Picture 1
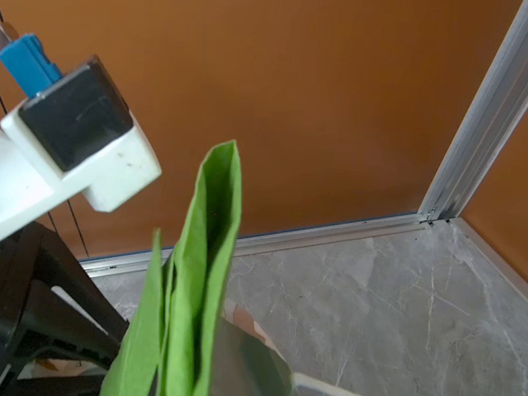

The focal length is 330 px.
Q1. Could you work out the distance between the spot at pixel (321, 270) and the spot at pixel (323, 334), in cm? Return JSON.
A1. {"estimate_cm": 9.4}

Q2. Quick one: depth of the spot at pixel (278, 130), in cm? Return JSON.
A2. {"estimate_cm": 49.5}

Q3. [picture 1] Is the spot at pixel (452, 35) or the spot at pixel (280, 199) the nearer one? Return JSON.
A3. {"estimate": "spot at pixel (452, 35)"}

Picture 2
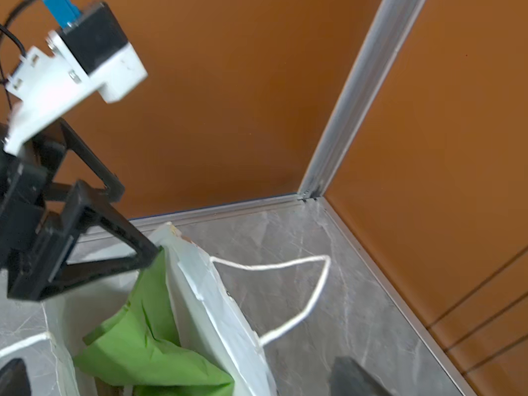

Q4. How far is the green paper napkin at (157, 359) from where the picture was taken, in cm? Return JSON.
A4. {"estimate_cm": 27.4}

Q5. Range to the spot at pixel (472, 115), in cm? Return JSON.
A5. {"estimate_cm": 58.4}

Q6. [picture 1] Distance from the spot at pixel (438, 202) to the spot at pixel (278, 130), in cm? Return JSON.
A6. {"estimate_cm": 33.9}

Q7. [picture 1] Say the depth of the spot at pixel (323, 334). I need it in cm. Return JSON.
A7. {"estimate_cm": 46.2}

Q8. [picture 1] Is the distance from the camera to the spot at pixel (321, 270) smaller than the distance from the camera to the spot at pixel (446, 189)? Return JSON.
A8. {"estimate": true}

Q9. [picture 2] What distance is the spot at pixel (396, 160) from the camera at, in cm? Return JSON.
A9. {"estimate_cm": 70.3}

